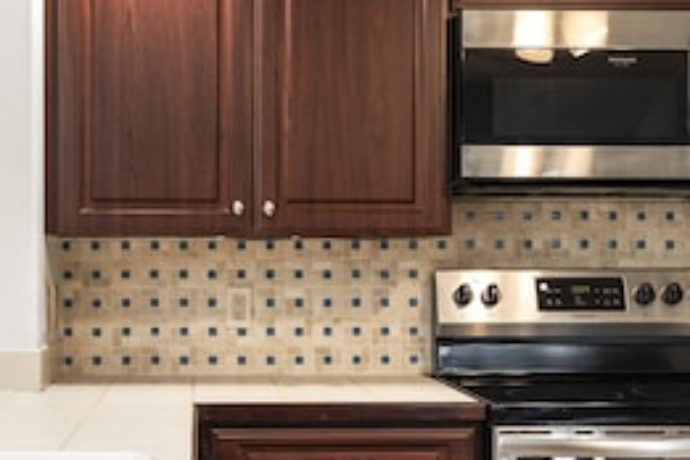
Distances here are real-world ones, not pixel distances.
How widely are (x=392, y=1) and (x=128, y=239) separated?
35.1 inches

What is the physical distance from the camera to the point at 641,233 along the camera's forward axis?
10.4ft

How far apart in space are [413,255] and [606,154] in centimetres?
57

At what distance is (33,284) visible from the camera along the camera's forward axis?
100 inches

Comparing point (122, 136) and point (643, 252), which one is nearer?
point (122, 136)

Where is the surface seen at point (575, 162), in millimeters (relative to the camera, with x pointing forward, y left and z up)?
(2736, -522, 154)

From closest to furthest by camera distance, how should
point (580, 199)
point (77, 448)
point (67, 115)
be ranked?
point (77, 448), point (67, 115), point (580, 199)

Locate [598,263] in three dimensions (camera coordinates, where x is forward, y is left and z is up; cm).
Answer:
(312, -66, -9)

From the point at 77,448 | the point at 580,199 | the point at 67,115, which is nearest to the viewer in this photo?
the point at 77,448

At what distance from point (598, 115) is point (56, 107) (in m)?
1.27

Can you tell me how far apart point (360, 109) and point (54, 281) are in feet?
2.98

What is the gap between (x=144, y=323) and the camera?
293cm

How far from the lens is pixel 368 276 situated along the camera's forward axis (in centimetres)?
303

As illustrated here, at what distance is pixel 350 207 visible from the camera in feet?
8.92

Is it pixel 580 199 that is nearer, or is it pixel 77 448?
pixel 77 448

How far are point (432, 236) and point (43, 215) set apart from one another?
0.94 m

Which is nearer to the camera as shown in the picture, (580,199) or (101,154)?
(101,154)

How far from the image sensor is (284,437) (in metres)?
2.40

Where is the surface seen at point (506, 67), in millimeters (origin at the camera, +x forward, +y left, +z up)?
(2730, -365, 376)

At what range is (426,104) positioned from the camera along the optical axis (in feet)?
9.02

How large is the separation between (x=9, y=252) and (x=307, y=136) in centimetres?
76

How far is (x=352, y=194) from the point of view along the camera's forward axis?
8.92ft

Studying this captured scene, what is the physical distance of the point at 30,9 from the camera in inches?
101
